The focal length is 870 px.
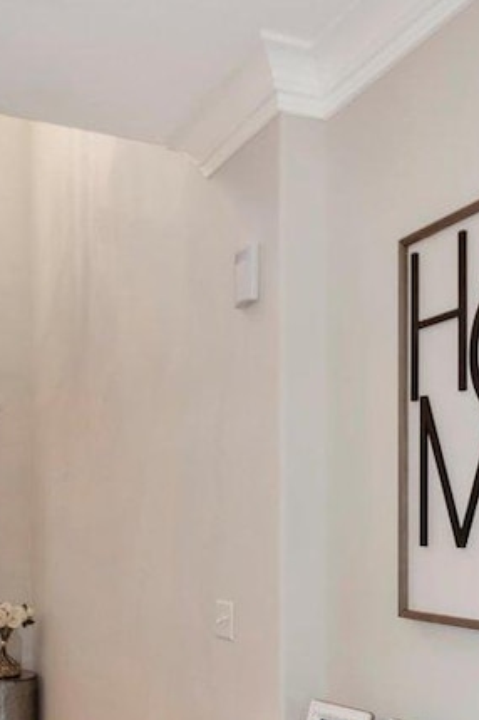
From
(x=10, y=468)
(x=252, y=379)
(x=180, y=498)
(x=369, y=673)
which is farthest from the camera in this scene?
(x=10, y=468)

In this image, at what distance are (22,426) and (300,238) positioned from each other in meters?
3.41

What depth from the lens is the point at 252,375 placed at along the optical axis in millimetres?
2517

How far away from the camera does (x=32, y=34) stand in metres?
2.32

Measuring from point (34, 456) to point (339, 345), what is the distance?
11.2ft

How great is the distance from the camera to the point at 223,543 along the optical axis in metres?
2.62

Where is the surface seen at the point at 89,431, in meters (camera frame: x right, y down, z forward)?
(-0.73, 0.35, 4.15)

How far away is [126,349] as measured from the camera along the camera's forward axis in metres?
3.67

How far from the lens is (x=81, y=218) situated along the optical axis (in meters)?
4.46

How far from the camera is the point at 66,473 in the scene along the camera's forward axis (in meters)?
4.55

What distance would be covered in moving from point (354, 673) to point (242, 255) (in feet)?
3.99

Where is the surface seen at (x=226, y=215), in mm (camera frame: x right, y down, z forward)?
(-43, -434, 2782)

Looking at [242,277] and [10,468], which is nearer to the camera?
[242,277]

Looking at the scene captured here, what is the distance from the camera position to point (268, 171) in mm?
2526

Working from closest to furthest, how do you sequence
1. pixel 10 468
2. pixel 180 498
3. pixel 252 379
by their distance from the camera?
pixel 252 379 < pixel 180 498 < pixel 10 468

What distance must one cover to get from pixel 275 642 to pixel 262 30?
1573 mm

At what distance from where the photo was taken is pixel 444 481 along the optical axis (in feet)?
6.13

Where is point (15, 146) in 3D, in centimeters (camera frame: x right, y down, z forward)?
(-140, -130, 561)

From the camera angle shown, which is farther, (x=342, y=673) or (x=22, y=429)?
(x=22, y=429)

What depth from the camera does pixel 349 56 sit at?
235cm

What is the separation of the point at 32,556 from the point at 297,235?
351 cm

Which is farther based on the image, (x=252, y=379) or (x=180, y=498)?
(x=180, y=498)

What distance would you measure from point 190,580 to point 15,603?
269cm
